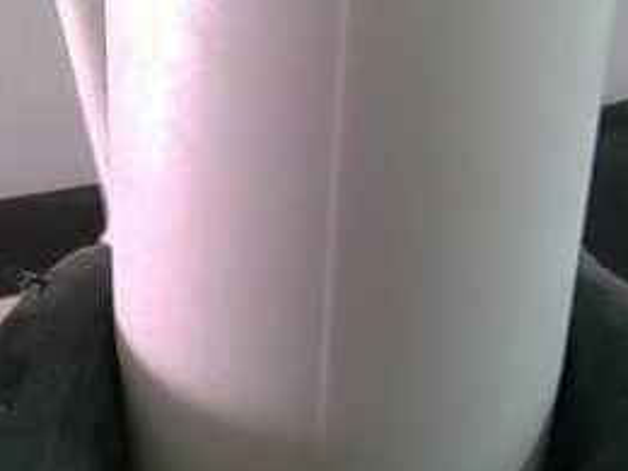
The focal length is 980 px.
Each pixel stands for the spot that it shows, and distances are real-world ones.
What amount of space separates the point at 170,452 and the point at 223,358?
0.010 m

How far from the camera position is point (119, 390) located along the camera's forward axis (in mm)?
73

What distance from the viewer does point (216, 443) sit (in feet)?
0.219

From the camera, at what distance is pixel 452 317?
0.206ft

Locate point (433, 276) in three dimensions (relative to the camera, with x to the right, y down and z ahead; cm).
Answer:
(0.7, 0.3, 6.2)

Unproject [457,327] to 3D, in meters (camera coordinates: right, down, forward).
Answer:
(0.009, 0.006, 0.063)

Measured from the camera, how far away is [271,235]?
61 millimetres

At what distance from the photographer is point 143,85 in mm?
65

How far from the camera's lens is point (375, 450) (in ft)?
0.212

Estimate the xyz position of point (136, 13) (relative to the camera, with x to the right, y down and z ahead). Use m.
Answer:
(-0.012, -0.015, 0.065)

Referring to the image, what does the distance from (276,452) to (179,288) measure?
1.3 centimetres

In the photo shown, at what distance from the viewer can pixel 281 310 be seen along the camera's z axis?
0.204 ft

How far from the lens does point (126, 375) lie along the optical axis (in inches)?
2.82

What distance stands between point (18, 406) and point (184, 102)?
23 mm

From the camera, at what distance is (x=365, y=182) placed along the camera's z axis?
6.0 centimetres
